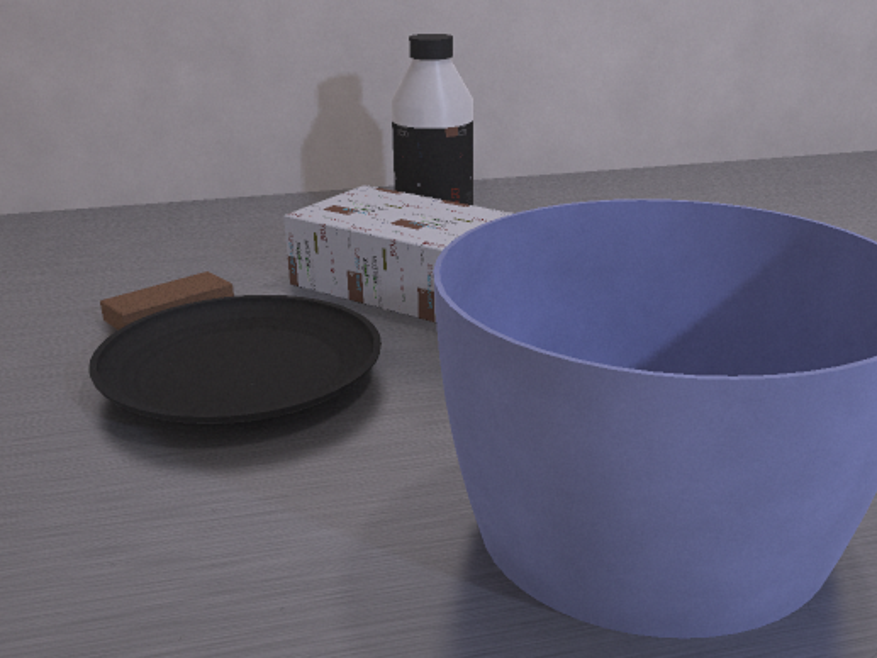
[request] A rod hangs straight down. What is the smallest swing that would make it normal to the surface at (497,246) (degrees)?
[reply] around 89 degrees
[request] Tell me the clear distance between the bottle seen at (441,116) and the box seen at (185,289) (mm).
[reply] around 157 millimetres
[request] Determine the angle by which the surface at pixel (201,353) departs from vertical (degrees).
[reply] around 90 degrees
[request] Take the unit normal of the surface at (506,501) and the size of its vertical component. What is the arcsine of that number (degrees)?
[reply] around 11 degrees
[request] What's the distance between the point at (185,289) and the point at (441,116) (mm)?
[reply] around 213 millimetres
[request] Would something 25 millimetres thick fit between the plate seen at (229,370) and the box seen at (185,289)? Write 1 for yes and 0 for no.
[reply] 0
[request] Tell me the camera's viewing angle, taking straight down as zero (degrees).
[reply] around 66 degrees
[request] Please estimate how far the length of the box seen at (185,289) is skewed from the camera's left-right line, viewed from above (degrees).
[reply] around 41 degrees
